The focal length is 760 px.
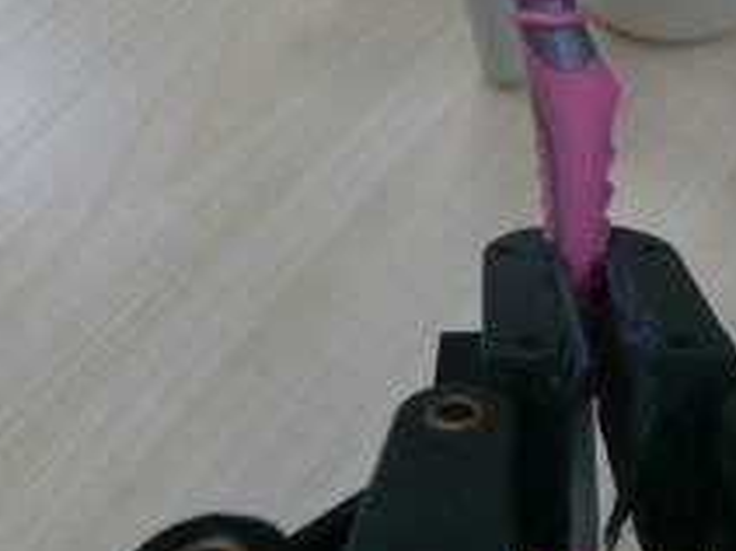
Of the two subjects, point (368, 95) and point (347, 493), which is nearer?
point (347, 493)

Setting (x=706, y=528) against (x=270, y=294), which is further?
(x=270, y=294)

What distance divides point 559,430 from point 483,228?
0.445ft

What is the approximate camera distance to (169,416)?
0.672 ft

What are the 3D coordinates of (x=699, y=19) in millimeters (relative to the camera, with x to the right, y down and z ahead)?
(95, -74, 202)

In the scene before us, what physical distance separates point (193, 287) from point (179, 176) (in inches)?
1.46

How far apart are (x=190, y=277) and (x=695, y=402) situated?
6.73 inches

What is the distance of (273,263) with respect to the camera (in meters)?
0.22

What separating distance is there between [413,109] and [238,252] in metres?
0.07

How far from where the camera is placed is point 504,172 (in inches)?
8.27

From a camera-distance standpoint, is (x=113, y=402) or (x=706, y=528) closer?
(x=706, y=528)

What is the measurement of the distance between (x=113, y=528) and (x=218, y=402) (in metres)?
0.04

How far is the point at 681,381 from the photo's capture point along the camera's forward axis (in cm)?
6.8

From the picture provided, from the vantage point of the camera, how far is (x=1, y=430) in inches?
8.44

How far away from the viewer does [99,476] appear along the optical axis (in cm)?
20.3

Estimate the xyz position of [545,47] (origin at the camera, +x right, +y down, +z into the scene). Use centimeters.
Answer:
(2.0, -2.5, 8.1)

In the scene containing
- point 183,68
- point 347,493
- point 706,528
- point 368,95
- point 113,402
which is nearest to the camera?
point 706,528

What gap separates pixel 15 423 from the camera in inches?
8.44

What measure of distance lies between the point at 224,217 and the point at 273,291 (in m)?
0.03

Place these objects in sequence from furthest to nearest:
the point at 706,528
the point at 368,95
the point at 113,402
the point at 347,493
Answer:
the point at 368,95, the point at 113,402, the point at 347,493, the point at 706,528

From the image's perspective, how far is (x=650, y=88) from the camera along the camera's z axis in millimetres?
210

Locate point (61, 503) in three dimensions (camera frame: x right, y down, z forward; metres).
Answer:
(-0.072, 0.055, 0.202)

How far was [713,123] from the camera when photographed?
200mm
